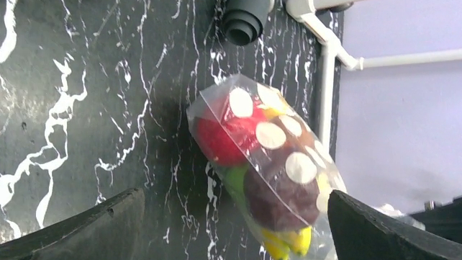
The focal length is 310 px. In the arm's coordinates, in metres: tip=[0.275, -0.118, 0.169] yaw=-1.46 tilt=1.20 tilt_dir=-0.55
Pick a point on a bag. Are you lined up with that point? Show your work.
Bag: at (272, 171)
Where the gripper would land, going straight down: (60, 173)
Gap right in the picture ≈ 0.119 m
Gap up in the picture ≈ -0.002 m
Picture right, in the arm's axes = (cos(yaw), sin(yaw)) = (cos(-1.46), sin(-1.46)) = (0.111, -0.994)
Picture up, in the arm's axes = (-sin(yaw), cos(yaw)) = (0.994, 0.111)
Move = gap right · picture right + gap up · picture up = 0.119 · (0.111, -0.994) + (-0.002) · (0.994, 0.111) = (0.011, -0.119) m
New position = tip + move = (0.275, -0.118) + (0.011, -0.119) = (0.286, -0.237) m
Distance to move = √(0.011² + (-0.119)²) = 0.120 m
Lined up (within 0.02 m)? 0.120 ≥ 0.02, so no
